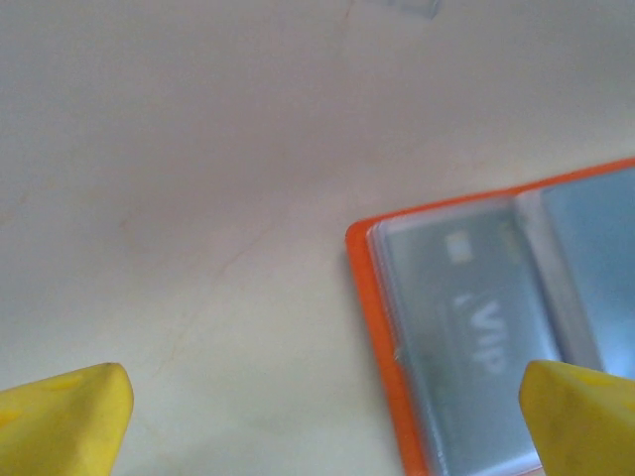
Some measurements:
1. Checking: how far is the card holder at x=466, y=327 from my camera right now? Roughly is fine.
6 in from the camera.
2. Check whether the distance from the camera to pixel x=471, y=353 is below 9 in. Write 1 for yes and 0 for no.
1
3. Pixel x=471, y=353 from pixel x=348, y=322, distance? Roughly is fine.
About 2 in apart.
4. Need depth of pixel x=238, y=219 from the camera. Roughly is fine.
Looks like 6 in.
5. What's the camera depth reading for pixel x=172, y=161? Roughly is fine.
6 in, roughly.
